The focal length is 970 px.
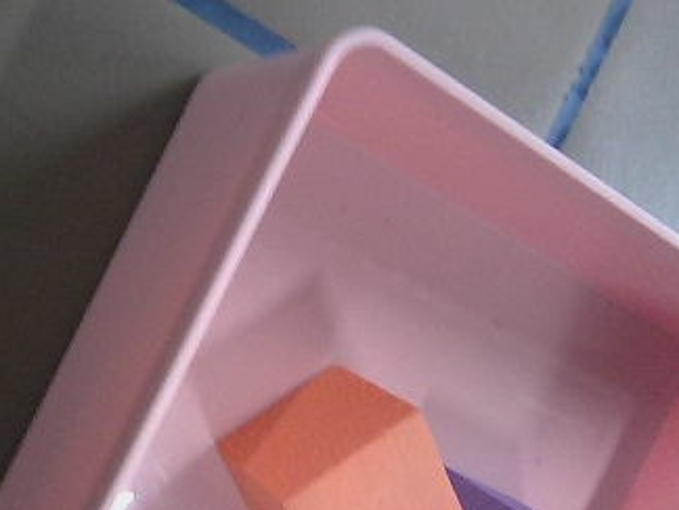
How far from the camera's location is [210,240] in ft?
0.876

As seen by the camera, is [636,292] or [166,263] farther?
[636,292]

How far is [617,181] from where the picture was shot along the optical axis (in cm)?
45.9

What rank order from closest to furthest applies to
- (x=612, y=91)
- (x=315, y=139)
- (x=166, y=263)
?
(x=166, y=263)
(x=315, y=139)
(x=612, y=91)

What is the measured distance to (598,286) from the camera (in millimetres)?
459

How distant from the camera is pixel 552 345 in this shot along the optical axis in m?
0.456

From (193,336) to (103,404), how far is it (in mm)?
50

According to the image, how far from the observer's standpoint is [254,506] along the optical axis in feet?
1.229

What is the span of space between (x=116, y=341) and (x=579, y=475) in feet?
0.905

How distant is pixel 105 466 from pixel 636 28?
12.27 inches

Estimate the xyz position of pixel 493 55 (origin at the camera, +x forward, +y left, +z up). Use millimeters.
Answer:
(410, -62, 81)

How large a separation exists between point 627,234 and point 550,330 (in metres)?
0.114

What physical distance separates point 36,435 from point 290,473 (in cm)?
8.9

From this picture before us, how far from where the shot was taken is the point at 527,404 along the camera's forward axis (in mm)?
455

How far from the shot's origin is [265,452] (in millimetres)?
356

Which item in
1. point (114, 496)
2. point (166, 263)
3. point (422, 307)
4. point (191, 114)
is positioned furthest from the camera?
point (422, 307)

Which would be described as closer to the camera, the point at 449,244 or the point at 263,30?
the point at 263,30

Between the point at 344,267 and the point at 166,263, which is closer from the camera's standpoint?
the point at 166,263

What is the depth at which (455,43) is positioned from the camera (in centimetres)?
39.9

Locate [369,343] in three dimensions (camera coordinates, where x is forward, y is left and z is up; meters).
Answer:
(0.404, -0.012, -0.036)

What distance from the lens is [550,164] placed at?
304 mm

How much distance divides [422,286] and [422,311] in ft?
0.036

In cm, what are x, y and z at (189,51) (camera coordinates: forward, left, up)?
(34.2, 5.2, 7.1)
